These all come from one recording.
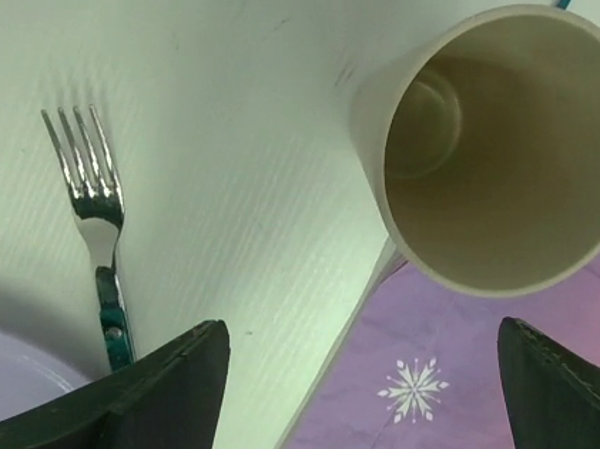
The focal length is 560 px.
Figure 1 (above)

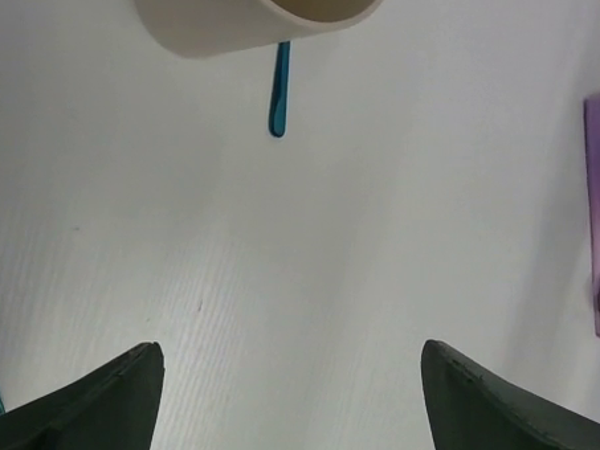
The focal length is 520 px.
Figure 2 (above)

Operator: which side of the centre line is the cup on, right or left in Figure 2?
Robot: Left.
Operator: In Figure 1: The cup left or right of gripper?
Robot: Right.
